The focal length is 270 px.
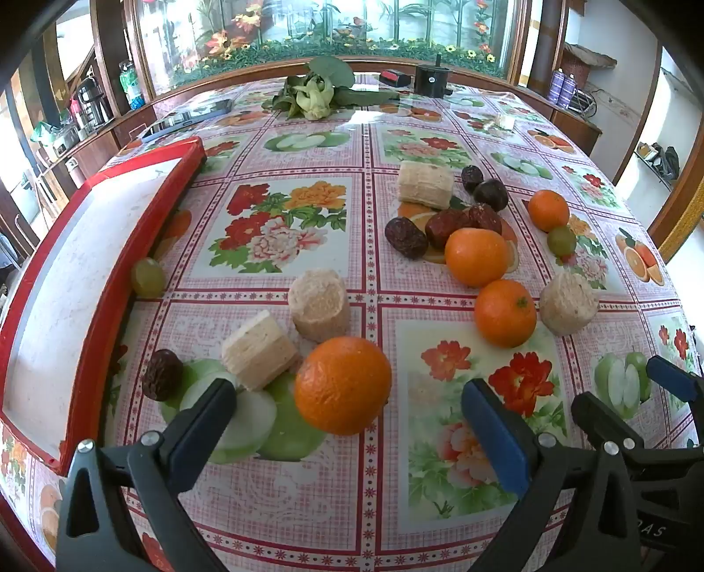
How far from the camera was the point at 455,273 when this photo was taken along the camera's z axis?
0.430 ft

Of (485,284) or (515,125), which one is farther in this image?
(515,125)

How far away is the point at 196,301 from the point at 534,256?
0.22 metres

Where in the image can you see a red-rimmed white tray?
[94,281]

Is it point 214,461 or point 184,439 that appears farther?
point 214,461

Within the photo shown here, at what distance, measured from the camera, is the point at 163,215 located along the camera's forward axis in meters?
0.16

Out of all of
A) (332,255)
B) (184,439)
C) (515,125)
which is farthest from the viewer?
(515,125)

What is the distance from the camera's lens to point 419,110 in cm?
30.2

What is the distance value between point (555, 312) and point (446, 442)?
8.9cm

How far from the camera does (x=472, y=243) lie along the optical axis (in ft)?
0.40

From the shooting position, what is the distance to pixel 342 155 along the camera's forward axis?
21.6cm

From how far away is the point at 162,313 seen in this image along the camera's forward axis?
0.433 feet

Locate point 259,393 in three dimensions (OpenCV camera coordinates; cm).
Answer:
(-3.9, 4.0, 11.1)

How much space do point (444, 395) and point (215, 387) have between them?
0.10 metres

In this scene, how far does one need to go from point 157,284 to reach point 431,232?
6.54 inches

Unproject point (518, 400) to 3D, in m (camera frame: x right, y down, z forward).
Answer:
(0.083, 0.048, 0.106)

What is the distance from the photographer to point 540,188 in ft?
0.67

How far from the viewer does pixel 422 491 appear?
87mm
